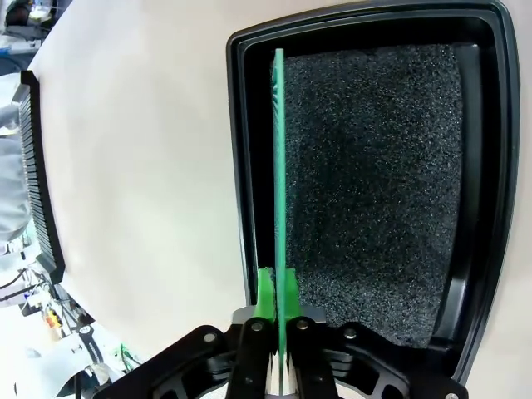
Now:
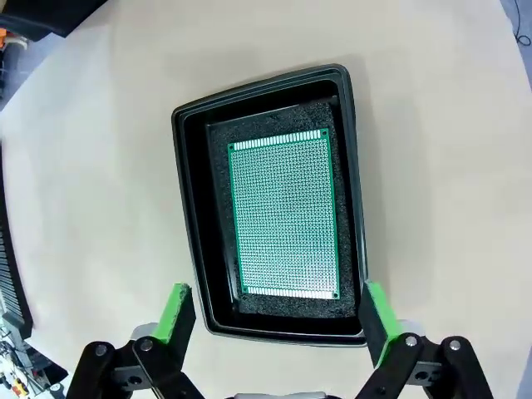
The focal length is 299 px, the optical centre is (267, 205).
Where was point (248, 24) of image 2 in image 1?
out of view
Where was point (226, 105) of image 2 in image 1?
[305, 32]
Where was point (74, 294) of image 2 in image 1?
[106, 246]
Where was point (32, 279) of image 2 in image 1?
[65, 224]
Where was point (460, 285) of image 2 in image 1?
out of view
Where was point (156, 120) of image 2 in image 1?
[206, 50]
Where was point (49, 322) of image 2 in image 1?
[81, 269]
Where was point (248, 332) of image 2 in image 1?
hidden
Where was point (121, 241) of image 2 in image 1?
[158, 196]
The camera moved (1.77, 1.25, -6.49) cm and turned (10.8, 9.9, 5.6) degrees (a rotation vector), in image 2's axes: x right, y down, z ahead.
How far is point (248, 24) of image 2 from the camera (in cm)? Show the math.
Match in image 1: out of view, so can't triangulate
Depth ≈ 22.5 cm
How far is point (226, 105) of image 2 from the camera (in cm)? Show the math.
Match in image 1: (305, 32)
Lens distortion: too large to triangulate
Depth ≈ 21.1 cm
